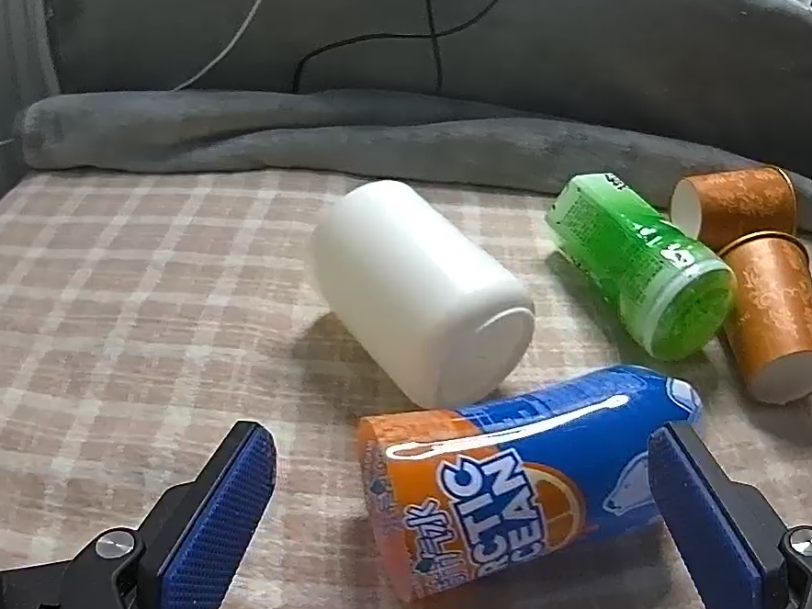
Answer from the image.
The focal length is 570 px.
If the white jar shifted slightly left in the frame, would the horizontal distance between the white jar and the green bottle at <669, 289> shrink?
no

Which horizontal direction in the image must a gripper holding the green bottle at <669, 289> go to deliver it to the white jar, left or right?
left

